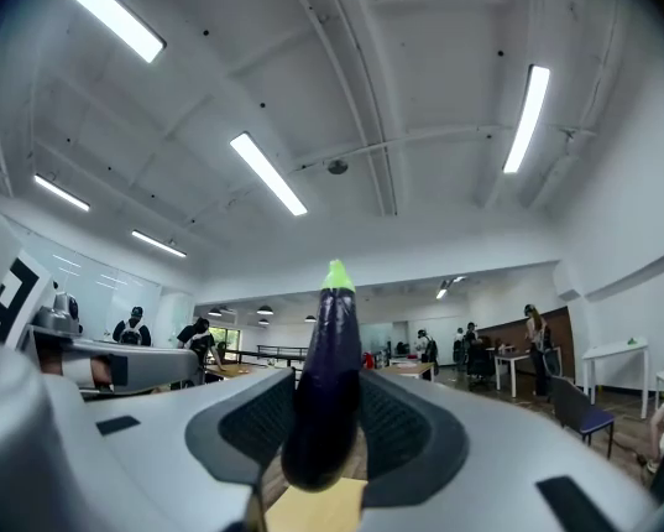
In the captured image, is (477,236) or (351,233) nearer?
(477,236)

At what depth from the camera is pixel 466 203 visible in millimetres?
3045

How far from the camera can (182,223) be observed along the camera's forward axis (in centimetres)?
403.2

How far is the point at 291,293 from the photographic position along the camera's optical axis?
3710 millimetres

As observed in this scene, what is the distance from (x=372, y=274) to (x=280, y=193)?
200.2 centimetres

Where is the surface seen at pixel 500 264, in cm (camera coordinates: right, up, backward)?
(274.3, 6.9, -245.5)

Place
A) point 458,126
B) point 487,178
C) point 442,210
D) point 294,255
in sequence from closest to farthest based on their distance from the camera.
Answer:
point 458,126, point 487,178, point 442,210, point 294,255

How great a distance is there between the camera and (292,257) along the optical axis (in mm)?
4035

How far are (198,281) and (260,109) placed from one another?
503.5 centimetres

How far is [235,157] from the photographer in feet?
8.667

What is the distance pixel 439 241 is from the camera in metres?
3.001

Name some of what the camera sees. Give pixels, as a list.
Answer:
- eggplant (323, 387)

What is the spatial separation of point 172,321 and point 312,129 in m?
6.269

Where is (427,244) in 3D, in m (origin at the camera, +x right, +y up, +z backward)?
(1.663, 0.392, -3.067)

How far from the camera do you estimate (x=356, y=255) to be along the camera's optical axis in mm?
3488

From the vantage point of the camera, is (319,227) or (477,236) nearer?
(477,236)

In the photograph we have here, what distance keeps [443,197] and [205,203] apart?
482.9cm

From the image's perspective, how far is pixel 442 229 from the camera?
3.060 metres
